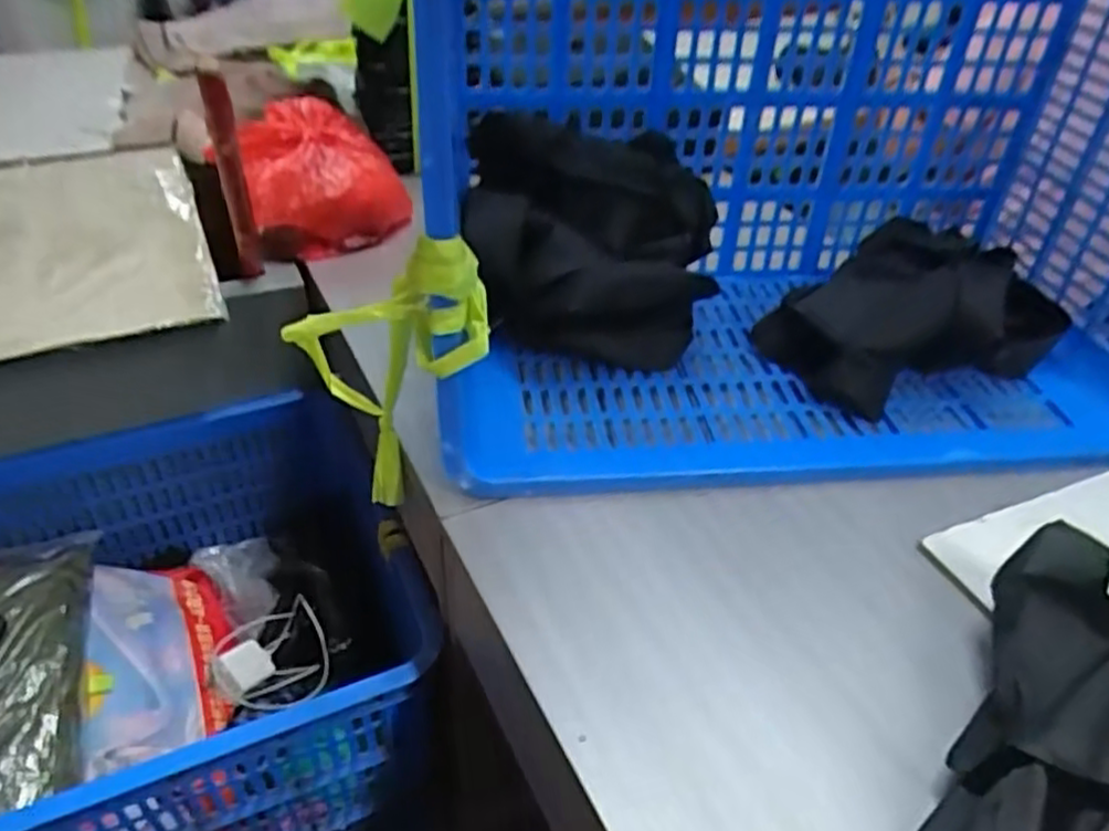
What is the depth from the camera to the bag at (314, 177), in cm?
93.0
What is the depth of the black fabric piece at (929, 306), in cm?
71.7
